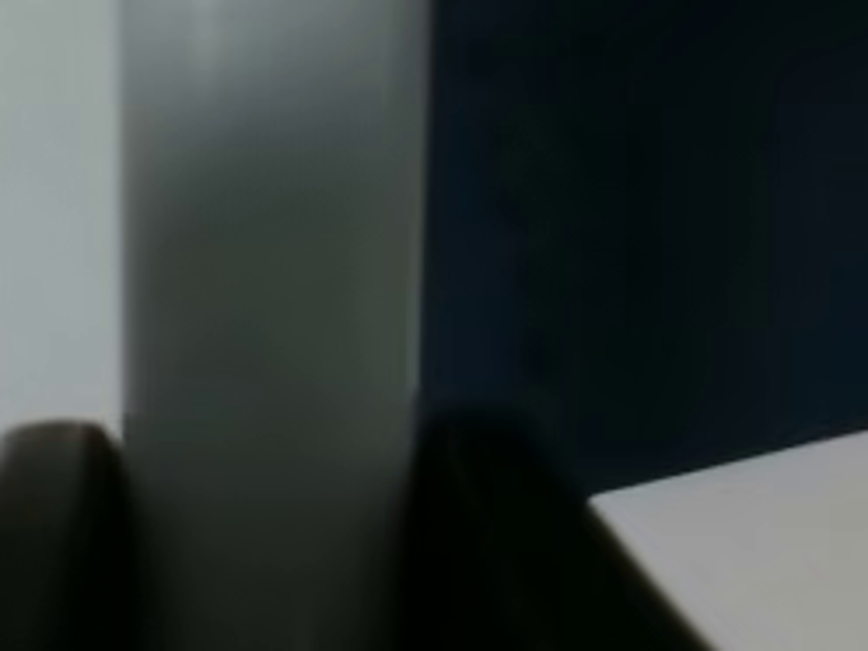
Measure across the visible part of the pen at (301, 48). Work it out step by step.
Actual size ≈ 1.5 cm
Edges: (120, 47), (428, 49)
Size in pixels = √((428 − 120)² + (49 − 47)²) = 308 px
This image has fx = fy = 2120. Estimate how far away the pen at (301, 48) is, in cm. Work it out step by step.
Distance = focal length × actual size / size in pixels = 2120 × 1.5 / 308 = 10.3 cm
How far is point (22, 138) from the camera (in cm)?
24.1
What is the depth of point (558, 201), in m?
0.239
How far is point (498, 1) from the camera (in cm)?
23.4
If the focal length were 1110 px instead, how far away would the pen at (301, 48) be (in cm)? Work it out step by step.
Distance = focal length × actual size / size in pixels = 1110 × 1.5 / 308 = 5.4 cm
